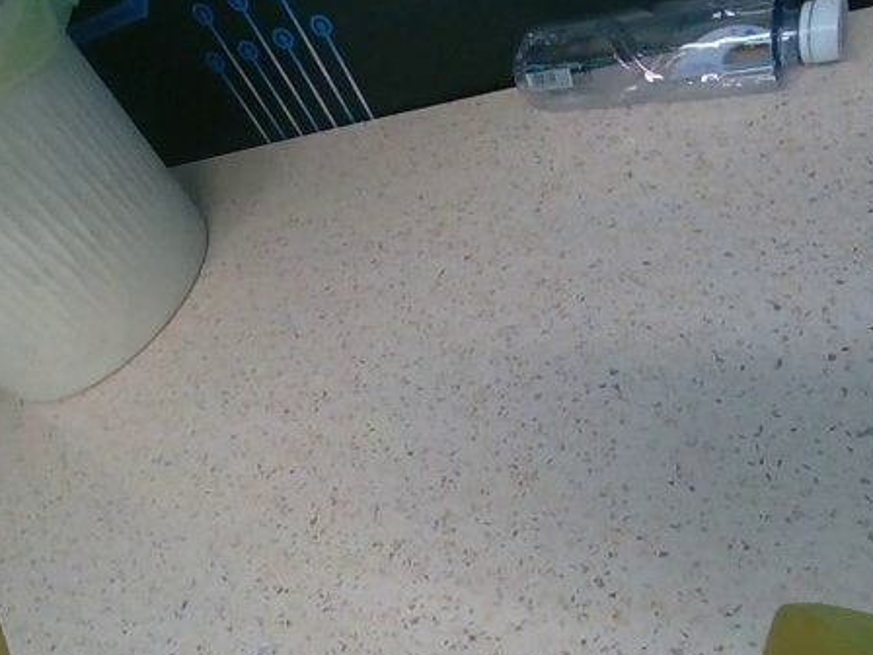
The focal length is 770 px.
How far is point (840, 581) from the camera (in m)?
0.27
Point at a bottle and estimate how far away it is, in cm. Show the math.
Pixel: (716, 43)
Endpoints: (515, 80), (844, 25)
Span in the image = √((844 − 515)² + (80 − 25)²) = 334 px
Actual span ≈ 18.0 cm
Depth = focal length × actual span / span in the image = 770 × 18.0 / 334 = 41.5 cm
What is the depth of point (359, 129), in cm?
62.5
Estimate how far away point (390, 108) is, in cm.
61.3
